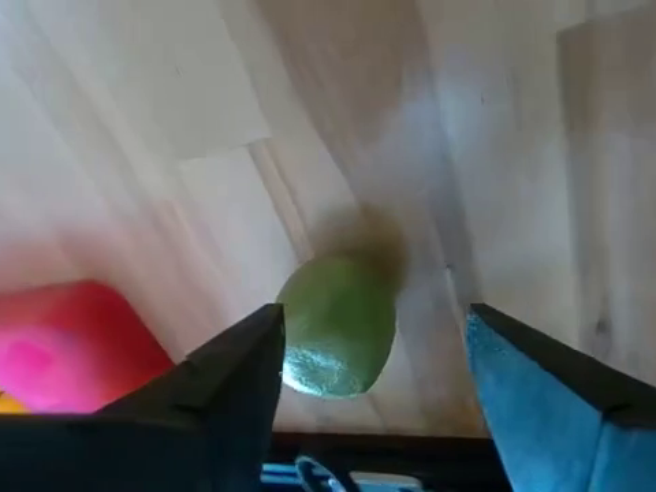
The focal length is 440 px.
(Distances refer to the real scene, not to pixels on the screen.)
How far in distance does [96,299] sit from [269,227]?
10.6 cm

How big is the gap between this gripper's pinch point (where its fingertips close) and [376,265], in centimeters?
5.7

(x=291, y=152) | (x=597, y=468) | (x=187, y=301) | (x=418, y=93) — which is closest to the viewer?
(x=597, y=468)

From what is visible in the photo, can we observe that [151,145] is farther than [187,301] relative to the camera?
No

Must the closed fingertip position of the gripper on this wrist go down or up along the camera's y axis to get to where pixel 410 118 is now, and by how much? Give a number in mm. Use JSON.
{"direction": "up", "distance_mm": 57}

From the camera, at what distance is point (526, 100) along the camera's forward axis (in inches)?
4.59

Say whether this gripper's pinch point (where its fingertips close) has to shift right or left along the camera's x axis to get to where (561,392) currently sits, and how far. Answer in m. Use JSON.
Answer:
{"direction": "right", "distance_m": 0.023}

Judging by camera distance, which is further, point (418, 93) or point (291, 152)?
point (291, 152)

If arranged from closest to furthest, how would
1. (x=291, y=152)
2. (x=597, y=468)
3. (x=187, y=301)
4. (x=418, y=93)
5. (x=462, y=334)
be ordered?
(x=597, y=468)
(x=418, y=93)
(x=291, y=152)
(x=462, y=334)
(x=187, y=301)

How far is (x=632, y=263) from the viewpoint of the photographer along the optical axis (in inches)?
5.31

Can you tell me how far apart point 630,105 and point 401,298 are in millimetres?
96

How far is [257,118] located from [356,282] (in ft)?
0.20

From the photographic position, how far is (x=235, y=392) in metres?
0.07

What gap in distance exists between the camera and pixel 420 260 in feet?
0.52

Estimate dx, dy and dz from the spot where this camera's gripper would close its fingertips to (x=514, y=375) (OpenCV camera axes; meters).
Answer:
(0.021, 0.004, -0.029)

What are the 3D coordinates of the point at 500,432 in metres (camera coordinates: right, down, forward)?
(0.034, 0.037, 0.086)

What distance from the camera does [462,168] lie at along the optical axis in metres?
0.13

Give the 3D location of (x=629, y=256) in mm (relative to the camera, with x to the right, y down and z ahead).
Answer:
(94, 3, 134)

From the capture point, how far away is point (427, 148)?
132 mm

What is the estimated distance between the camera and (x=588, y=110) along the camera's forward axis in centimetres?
11.3

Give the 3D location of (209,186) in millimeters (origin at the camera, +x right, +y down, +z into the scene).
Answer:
(-43, -22, 164)

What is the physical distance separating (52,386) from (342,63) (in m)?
0.17

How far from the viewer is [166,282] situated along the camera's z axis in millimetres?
204

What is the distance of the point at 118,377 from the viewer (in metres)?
0.21

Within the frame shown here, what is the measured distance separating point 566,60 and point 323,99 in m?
0.07

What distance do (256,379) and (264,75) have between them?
93 mm

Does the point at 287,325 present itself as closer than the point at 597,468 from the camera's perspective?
No
